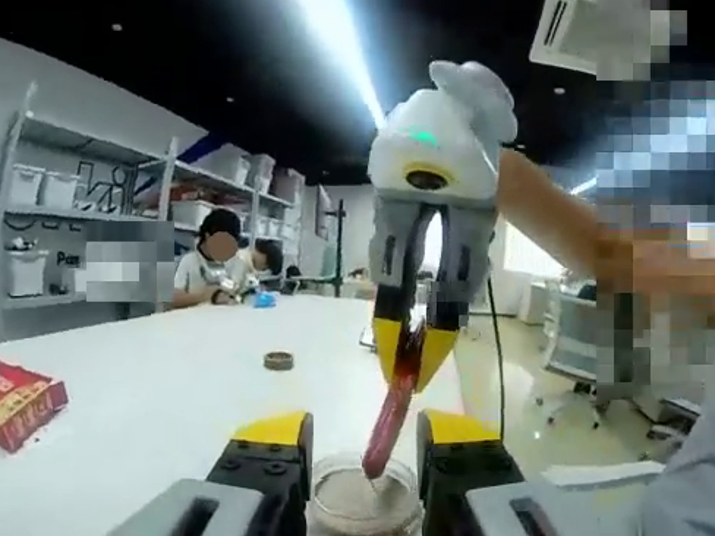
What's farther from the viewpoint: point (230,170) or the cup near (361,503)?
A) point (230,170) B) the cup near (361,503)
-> A) point (230,170)
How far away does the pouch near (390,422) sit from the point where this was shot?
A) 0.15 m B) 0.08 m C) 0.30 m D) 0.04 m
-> A) 0.15 m
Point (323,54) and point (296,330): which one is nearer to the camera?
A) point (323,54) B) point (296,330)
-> B) point (296,330)
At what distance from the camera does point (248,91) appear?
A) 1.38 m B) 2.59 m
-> B) 2.59 m
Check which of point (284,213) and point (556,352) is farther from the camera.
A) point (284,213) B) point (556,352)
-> A) point (284,213)
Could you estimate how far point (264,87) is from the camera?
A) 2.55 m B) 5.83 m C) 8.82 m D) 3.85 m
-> A) 2.55 m
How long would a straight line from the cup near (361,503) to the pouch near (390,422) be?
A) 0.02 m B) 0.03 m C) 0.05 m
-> C) 0.05 m
